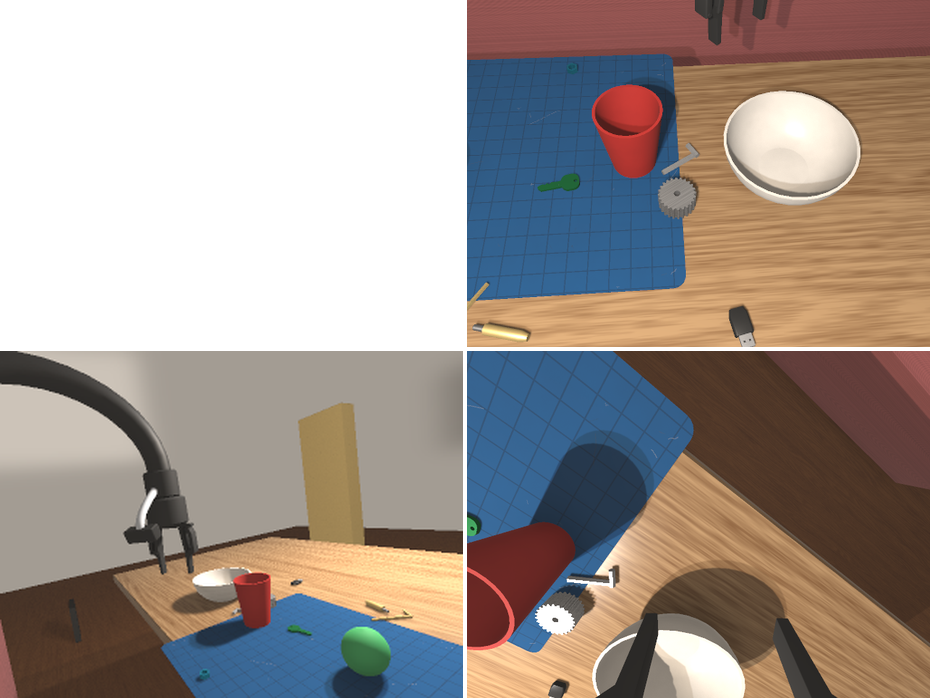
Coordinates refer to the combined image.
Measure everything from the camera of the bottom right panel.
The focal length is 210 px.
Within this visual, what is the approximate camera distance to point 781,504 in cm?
87.5

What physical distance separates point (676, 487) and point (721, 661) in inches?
7.68

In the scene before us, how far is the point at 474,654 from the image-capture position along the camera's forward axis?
268 millimetres

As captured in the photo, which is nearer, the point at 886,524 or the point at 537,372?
the point at 537,372

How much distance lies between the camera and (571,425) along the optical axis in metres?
0.170

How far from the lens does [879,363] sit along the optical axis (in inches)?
17.22

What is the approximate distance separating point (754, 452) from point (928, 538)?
33.52 inches

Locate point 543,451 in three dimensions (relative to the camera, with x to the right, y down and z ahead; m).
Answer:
(-0.130, -0.062, 0.177)

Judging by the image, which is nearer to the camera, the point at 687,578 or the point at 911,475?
the point at 687,578

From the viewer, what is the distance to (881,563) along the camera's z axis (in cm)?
96.0

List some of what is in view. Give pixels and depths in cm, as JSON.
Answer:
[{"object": "bowl", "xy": [677, 661], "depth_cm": 25.7}, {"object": "cup", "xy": [512, 577], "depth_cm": 13.4}, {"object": "hex key", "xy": [595, 581], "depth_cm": 21.6}, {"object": "gear", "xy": [560, 613], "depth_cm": 21.4}, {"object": "plug", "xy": [557, 689], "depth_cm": 27.7}]

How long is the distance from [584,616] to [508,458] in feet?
0.576

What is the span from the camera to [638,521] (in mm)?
198

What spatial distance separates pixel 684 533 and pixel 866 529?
3.330ft

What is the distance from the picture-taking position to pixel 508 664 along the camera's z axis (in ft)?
0.895

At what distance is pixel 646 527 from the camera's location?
0.201 metres

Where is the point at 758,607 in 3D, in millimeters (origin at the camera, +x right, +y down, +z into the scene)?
(65, 90, 231)

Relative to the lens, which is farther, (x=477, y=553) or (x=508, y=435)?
(x=508, y=435)
